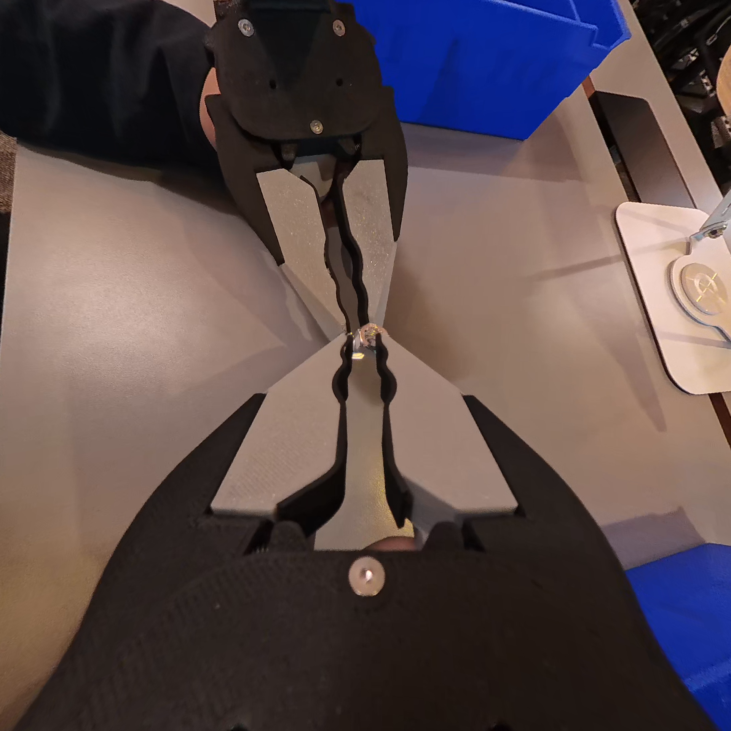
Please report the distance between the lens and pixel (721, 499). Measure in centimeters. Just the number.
28.5

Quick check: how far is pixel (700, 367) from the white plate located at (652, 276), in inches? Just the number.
4.2

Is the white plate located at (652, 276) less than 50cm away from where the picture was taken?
yes

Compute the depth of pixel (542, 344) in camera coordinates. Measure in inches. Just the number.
11.1

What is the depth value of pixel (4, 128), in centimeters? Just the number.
21.1

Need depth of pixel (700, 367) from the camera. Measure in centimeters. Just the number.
31.7

